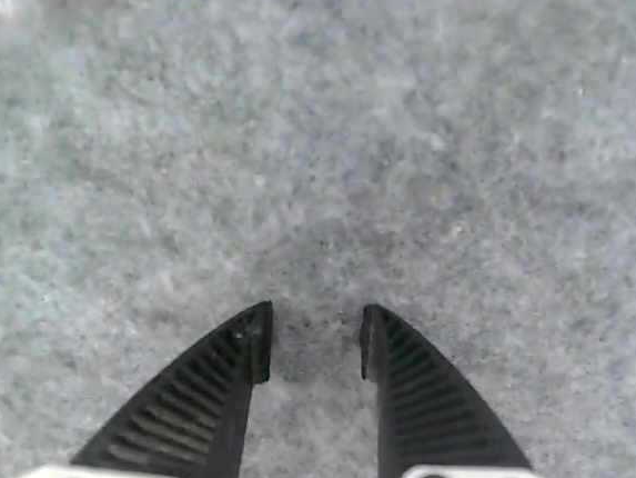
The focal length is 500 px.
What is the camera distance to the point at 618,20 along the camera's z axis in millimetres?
114

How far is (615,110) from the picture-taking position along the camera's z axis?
119 mm

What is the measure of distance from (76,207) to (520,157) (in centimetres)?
10.4

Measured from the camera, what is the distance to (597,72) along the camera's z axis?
11.6 cm

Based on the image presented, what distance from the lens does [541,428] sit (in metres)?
0.137

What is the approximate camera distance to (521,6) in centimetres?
11.2

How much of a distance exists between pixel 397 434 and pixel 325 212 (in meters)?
0.053

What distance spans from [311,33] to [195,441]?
85 millimetres

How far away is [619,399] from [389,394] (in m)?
0.080

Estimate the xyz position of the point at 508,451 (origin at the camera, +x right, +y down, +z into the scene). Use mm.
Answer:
(31, 34, 82)

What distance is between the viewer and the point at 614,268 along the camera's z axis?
0.128 metres

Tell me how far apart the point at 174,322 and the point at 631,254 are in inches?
4.50

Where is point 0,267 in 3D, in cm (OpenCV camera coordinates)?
(-7.3, 0.7, 11.6)

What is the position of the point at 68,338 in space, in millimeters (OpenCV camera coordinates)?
(-60, 24, 121)

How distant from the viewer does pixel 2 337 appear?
120mm

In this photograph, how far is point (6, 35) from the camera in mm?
106

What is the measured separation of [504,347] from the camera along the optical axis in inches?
5.15

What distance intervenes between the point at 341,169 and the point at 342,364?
4.9cm
